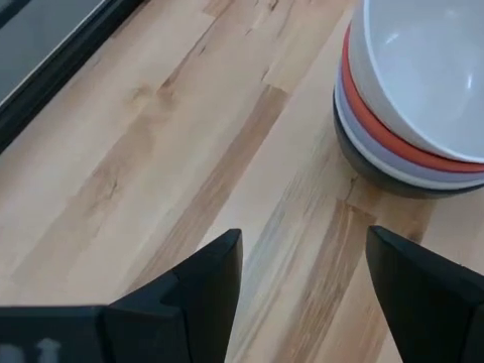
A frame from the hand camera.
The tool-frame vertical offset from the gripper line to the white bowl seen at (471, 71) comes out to 5cm up.
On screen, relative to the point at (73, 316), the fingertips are higher.
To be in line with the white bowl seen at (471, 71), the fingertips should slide 14cm right.
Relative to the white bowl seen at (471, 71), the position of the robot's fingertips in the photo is lower.
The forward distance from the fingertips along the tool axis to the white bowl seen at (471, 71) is 16cm.
